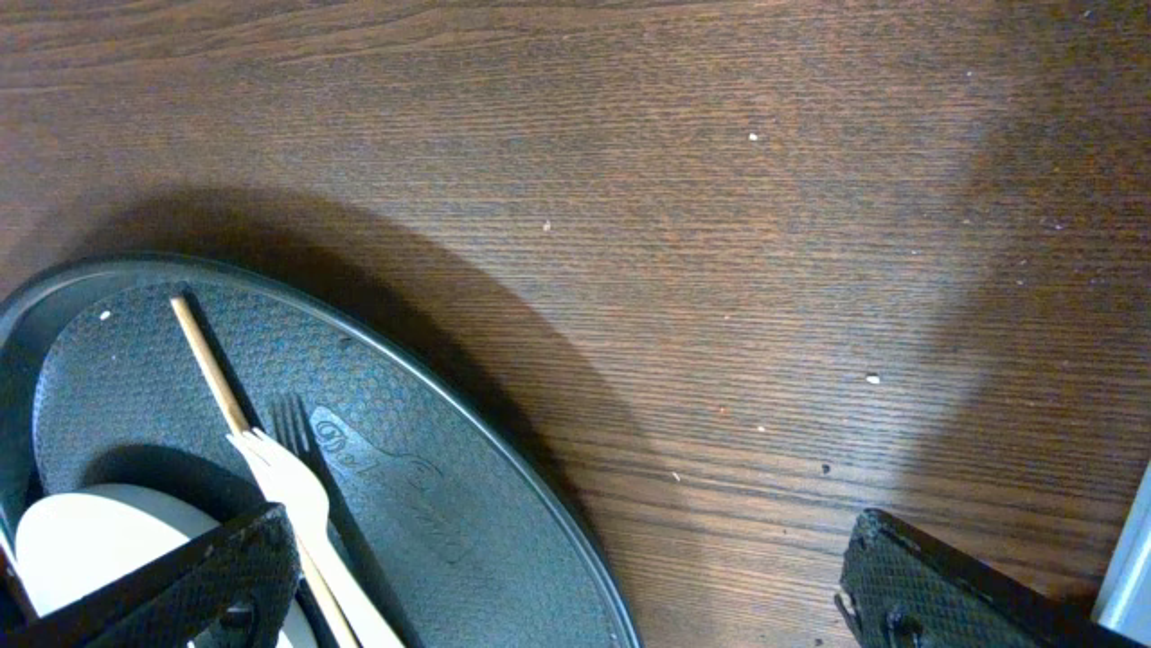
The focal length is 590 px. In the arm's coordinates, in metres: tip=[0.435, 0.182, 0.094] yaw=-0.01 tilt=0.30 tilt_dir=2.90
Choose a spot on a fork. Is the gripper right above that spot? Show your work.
Fork: pixel (294, 483)
Going straight down, the gripper lands at: (663, 324)
Offset right in the picture ≈ -0.154 m
Offset up in the picture ≈ -0.089 m
Picture right, in the arm's axes = (cos(yaw), sin(yaw)) = (cos(-0.01), sin(-0.01)) = (1.000, -0.010)
Picture up, in the arm's axes = (-sin(yaw), cos(yaw)) = (0.010, 1.000)
Move = offset right × picture right + offset up × picture up = -0.154 × (1.000, -0.010) + (-0.089) × (0.010, 1.000) = (-0.155, -0.087) m
Goal = tip + move = (0.435, 0.182) + (-0.155, -0.087) = (0.280, 0.095) m
Length of the move = √((-0.155)² + (-0.087)²) = 0.178 m
Lined up (within 0.02 m)? 0.178 ≥ 0.02, so no
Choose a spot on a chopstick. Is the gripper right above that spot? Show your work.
Chopstick: pixel (209, 368)
Going straight down, the gripper lands at: (663, 324)
Offset right in the picture ≈ -0.187 m
Offset up in the picture ≈ -0.037 m
Picture right, in the arm's axes = (cos(yaw), sin(yaw)) = (cos(-0.01), sin(-0.01)) = (1.000, -0.010)
Picture up, in the arm's axes = (-sin(yaw), cos(yaw)) = (0.010, 1.000)
Move = offset right × picture right + offset up × picture up = -0.187 × (1.000, -0.010) + (-0.037) × (0.010, 1.000) = (-0.187, -0.035) m
Goal = tip + move = (0.435, 0.182) + (-0.187, -0.035) = (0.248, 0.147) m
Length of the move = √((-0.187)² + (-0.035)²) = 0.190 m
Lined up (within 0.02 m)? 0.190 ≥ 0.02, so no
